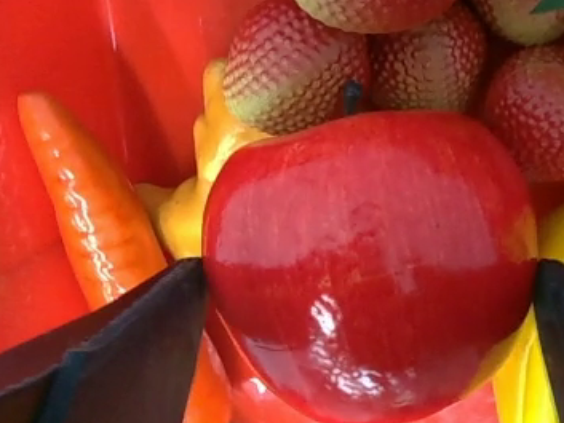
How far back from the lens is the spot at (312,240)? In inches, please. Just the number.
4.6
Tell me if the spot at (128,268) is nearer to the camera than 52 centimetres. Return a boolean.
true
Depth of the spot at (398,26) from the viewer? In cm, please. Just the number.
13.1
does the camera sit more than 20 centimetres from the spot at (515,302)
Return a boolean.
false
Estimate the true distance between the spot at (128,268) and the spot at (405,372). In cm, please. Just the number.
11.5
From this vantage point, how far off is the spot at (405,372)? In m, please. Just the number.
0.119
